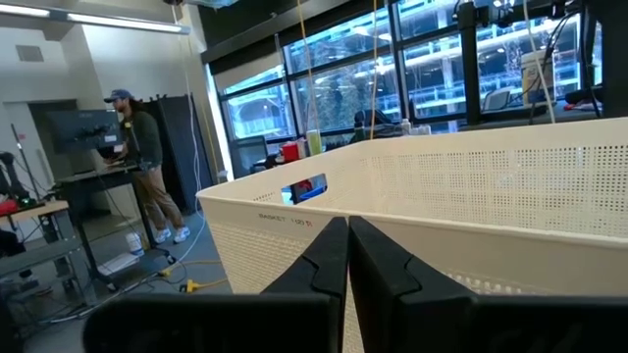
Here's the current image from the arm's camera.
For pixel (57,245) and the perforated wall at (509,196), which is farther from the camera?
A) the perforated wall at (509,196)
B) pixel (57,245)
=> B
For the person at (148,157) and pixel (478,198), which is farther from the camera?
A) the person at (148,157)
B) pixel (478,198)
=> A
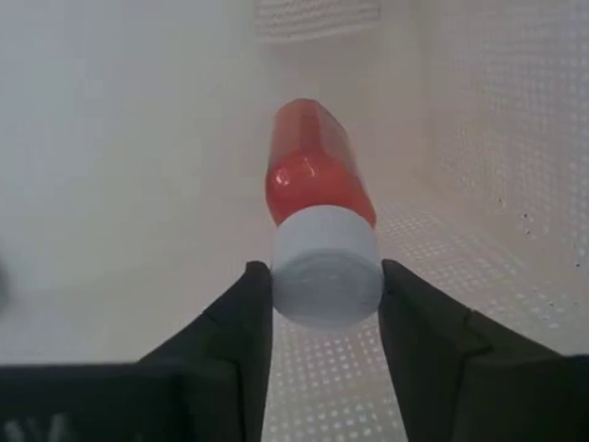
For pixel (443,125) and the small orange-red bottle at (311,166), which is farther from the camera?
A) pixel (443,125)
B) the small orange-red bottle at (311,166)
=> A
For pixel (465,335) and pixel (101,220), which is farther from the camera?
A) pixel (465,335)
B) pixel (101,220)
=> B
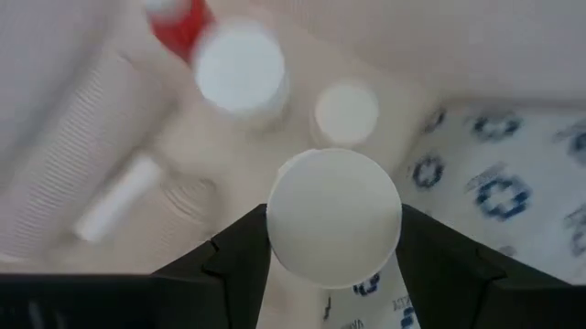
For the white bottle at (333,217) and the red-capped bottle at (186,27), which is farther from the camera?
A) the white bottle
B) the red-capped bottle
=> B
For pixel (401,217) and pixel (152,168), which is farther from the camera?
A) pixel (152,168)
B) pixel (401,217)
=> A
